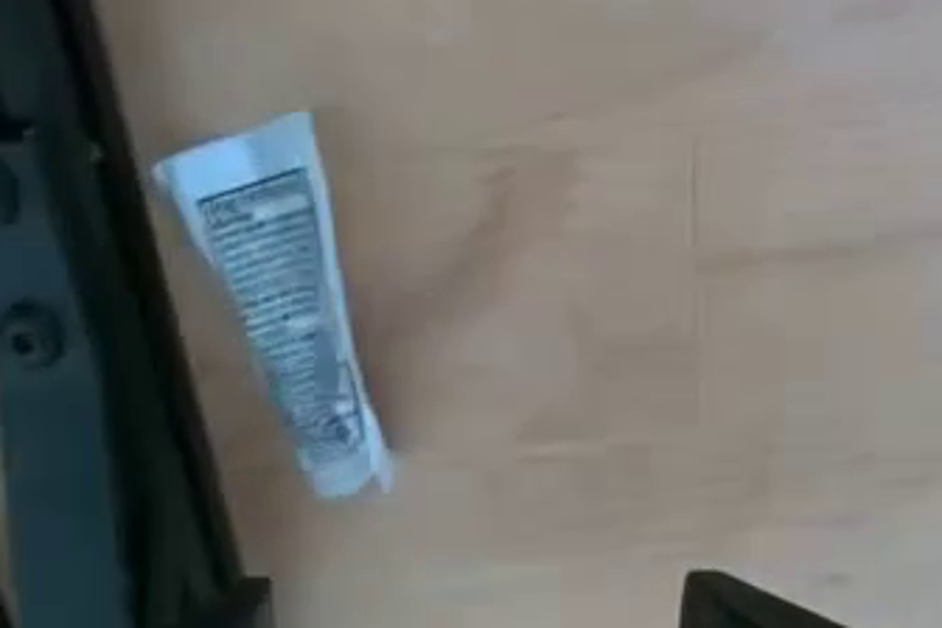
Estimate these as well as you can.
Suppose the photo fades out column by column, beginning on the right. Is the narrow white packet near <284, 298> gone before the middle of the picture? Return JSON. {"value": "no"}
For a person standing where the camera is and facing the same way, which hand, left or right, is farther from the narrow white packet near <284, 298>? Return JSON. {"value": "right"}
